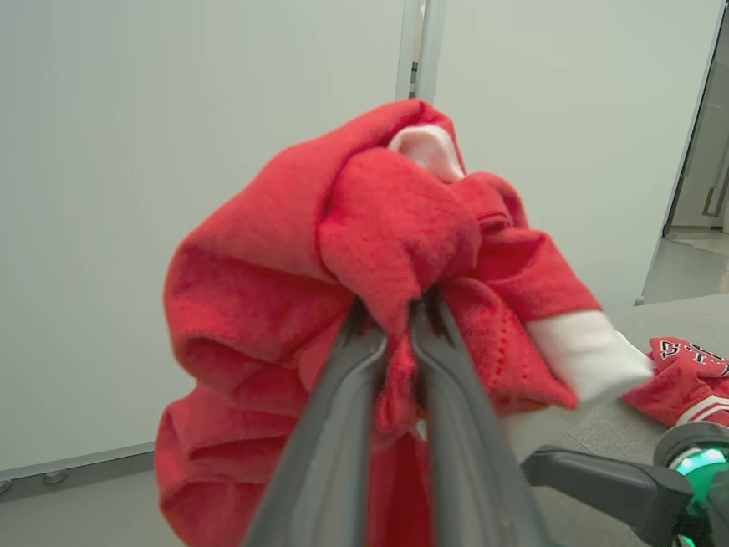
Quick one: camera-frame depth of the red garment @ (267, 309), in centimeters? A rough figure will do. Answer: The red garment @ (267, 309) sits about 10cm away.
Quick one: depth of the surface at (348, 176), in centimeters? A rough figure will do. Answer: The surface at (348, 176) sits about 9cm away.
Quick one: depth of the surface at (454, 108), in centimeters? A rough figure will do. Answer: The surface at (454, 108) sits about 81cm away.
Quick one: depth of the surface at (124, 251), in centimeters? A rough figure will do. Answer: The surface at (124, 251) sits about 65cm away.
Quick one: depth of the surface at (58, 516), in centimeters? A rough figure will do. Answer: The surface at (58, 516) sits about 68cm away.
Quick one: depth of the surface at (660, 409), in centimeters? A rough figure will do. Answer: The surface at (660, 409) sits about 43cm away.
